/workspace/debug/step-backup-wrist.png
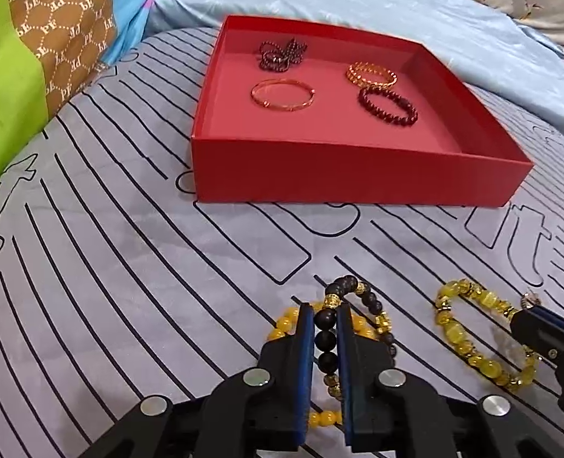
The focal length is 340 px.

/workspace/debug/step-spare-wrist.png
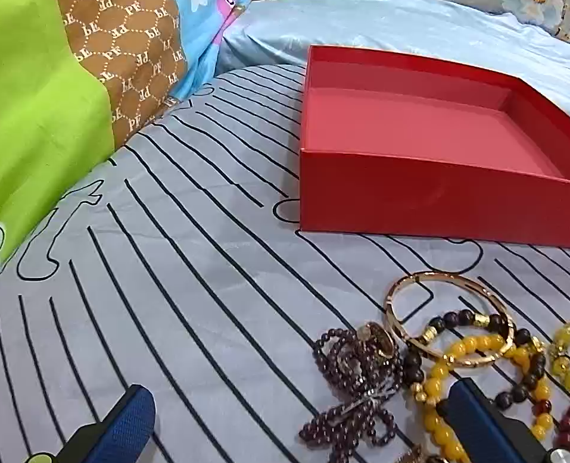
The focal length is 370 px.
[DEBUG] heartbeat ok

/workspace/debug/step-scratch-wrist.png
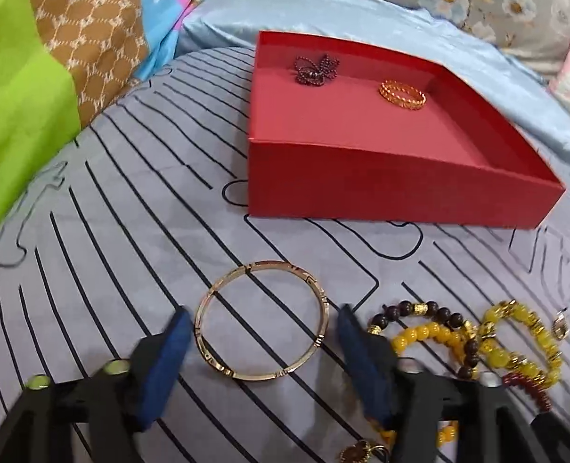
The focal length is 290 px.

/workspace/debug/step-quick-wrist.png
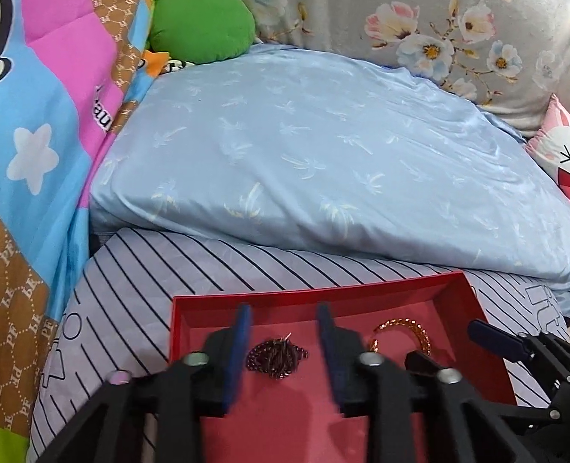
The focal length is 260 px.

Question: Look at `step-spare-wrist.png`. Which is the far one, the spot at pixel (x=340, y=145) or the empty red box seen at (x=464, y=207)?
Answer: the spot at pixel (x=340, y=145)

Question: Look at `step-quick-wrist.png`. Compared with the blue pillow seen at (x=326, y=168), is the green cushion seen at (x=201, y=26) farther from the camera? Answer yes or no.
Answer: yes

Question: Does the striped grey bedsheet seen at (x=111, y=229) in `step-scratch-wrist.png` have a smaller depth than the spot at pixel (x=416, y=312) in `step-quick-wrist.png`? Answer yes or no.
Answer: yes

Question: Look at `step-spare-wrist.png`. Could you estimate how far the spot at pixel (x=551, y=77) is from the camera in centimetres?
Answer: 43.8 cm

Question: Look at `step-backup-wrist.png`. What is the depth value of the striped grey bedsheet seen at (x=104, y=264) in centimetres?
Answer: 17.1 cm

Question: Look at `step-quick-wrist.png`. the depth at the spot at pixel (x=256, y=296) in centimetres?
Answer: 16.4 cm

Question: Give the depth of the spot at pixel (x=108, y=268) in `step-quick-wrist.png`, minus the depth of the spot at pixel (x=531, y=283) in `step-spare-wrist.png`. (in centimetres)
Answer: 4.2 cm

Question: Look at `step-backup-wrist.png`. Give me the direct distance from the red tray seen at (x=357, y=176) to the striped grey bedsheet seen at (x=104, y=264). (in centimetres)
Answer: 15.6 cm

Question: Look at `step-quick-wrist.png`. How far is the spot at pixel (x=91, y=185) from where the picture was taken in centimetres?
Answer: 22.7 cm

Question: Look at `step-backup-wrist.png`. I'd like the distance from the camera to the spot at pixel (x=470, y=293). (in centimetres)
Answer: 18.4 cm

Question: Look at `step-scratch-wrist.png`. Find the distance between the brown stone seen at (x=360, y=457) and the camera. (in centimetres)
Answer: 8.4 cm

